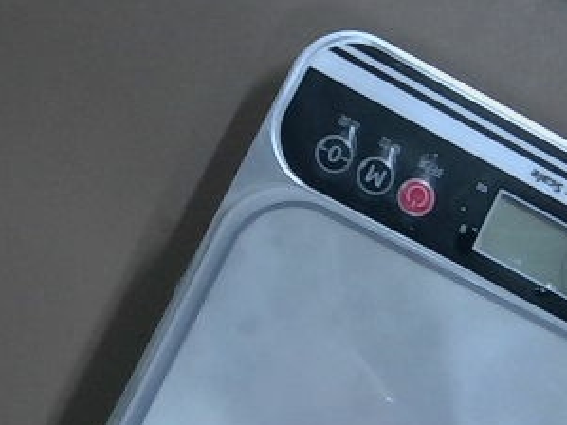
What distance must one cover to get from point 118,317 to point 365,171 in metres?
0.09

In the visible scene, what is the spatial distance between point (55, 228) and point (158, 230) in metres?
0.03

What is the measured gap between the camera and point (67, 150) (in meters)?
0.28

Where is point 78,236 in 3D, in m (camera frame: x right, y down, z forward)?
(-0.065, 0.008, 0.278)

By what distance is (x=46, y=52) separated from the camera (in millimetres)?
276

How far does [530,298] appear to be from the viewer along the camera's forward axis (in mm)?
280

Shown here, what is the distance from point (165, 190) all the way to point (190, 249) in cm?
2.1

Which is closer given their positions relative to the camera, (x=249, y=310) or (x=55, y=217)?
(x=249, y=310)

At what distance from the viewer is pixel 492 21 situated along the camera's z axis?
0.30 metres

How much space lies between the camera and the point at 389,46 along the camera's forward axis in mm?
273

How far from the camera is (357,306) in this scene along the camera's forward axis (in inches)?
10.05

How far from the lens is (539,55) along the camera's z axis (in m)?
0.30

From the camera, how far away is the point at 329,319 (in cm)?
25.4

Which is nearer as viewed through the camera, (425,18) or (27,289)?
(27,289)

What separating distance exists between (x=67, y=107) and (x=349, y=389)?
0.12 metres

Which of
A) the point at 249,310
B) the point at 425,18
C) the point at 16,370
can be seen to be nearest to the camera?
the point at 249,310

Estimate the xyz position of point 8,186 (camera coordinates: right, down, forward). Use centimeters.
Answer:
(-8.6, -0.8, 27.5)

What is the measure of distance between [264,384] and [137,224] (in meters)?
0.07

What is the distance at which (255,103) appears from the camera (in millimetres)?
287

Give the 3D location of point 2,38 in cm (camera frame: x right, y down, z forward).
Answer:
(-8.8, -5.5, 27.4)

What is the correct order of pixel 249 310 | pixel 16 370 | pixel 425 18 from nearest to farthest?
1. pixel 249 310
2. pixel 16 370
3. pixel 425 18

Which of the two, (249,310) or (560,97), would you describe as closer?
(249,310)

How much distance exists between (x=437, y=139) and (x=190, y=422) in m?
0.11
